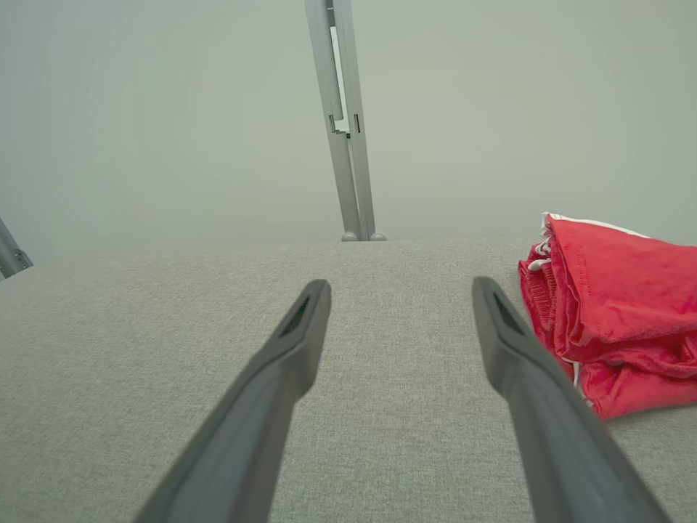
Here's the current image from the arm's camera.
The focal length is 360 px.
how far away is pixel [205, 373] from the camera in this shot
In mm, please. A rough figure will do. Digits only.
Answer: 335
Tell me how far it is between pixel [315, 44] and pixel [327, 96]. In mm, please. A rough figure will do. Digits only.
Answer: 92
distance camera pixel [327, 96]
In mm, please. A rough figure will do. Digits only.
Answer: 710
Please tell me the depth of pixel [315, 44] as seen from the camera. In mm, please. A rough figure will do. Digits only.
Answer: 668
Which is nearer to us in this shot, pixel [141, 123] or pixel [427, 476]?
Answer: pixel [427, 476]
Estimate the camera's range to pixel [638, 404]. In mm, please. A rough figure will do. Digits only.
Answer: 211
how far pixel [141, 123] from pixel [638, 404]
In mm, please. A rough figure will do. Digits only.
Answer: 973
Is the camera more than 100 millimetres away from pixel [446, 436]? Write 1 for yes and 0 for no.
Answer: 1
